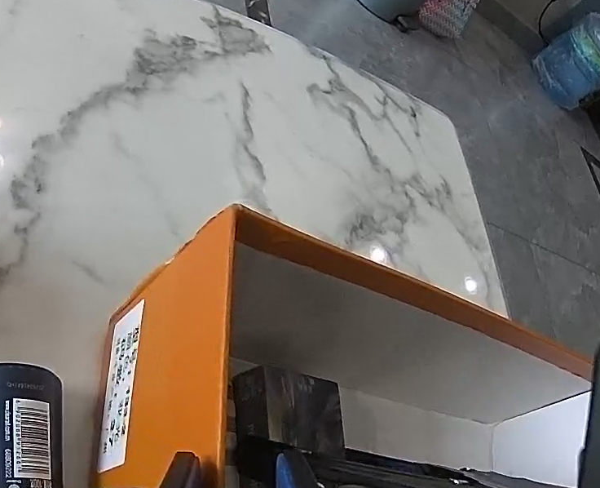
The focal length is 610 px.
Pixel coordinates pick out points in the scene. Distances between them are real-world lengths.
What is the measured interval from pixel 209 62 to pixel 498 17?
7.370ft

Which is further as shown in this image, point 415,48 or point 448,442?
point 415,48

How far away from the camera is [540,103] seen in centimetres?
224.7

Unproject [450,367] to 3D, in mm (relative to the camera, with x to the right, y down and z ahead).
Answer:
(84, 66, 325)

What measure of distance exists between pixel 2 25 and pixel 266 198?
0.667ft

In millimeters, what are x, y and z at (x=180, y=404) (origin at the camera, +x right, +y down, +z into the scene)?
(-37, 50, 184)

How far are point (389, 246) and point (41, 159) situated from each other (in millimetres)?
258

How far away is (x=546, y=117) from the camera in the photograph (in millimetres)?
2203

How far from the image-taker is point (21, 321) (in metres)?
0.258

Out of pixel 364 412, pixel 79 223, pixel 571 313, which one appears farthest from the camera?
pixel 571 313

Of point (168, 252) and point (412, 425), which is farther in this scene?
point (412, 425)

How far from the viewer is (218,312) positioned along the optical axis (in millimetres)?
183

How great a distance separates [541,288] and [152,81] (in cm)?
136.6

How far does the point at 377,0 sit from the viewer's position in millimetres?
1611

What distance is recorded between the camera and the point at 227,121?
407mm

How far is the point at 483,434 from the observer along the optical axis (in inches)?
16.45

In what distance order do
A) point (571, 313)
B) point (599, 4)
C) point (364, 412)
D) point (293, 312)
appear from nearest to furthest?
point (293, 312) → point (364, 412) → point (571, 313) → point (599, 4)

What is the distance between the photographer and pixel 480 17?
2262 mm

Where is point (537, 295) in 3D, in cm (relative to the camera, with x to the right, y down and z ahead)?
(61.3, 11.9, 148.3)

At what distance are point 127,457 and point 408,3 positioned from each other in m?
1.646

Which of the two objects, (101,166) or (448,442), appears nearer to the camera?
(101,166)

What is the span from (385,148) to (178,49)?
19.5cm

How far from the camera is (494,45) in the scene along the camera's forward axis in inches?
86.90
